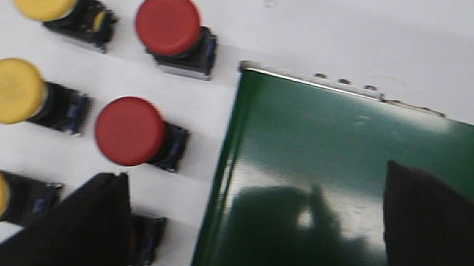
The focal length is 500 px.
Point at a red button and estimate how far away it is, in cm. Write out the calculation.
Position in the image: (129, 129)
Endpoints: (95, 131), (164, 131)
Size in pixels = 164 − 95 = 69 px
Physical size ≈ 3.7 cm
Distance = focal length × physical size / size in pixels = 500 × 3.7 / 69 = 26.8 cm
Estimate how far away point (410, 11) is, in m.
0.351
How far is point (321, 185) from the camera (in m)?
0.261
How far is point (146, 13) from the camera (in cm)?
28.1
